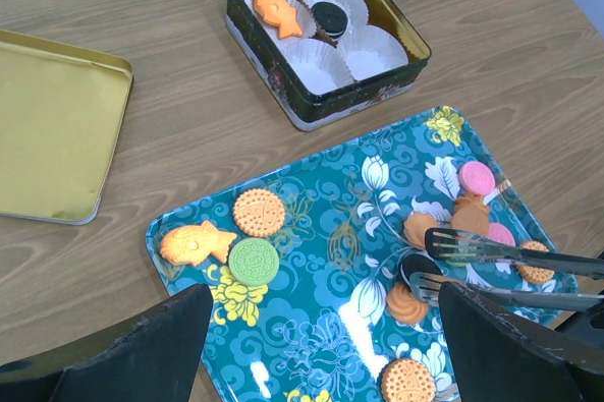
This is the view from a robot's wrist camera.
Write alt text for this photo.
Assorted toy-like biscuits lie on a teal floral tray beside an open tin, with metal tongs reaching in from the right.
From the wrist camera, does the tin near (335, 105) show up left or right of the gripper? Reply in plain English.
Confirmed: right.
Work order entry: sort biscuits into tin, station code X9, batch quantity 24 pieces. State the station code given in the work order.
The station code is X9.
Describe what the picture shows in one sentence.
A gripper's dark fingers frame a patterned blue-green tray holding biscuits in several shapes and colours, with a pair of tongs on the right and a partly filled tin and a gold-coloured lid on the wooden surface behind it.
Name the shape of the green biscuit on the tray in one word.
Round
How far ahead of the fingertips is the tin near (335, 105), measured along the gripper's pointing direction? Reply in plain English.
Something like 0.280 m.
